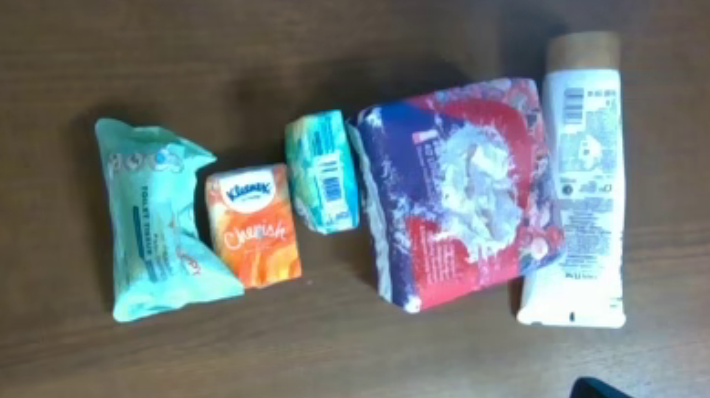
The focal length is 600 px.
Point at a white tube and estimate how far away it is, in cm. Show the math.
Pixel: (572, 296)
Edge pixels: (572, 35), (572, 324)
Apparent span = 324 - 35 = 289 px
Real span ≈ 20.9 cm
Depth = focal length * real span / apparent span = 600 * 20.9 / 289 = 43.4 cm
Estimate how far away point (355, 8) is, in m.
0.42
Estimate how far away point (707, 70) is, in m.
0.48
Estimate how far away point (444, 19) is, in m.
0.43
